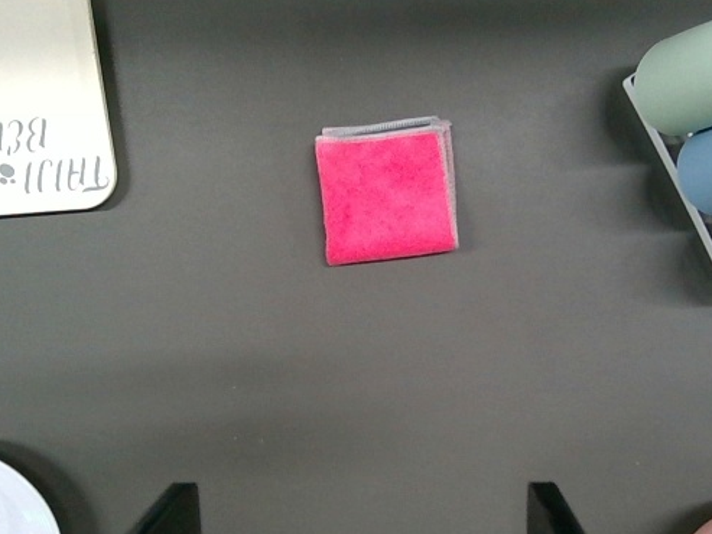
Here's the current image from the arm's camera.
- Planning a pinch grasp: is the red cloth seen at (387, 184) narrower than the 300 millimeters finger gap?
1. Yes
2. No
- 1.
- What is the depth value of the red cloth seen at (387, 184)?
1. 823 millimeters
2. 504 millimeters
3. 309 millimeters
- 2.
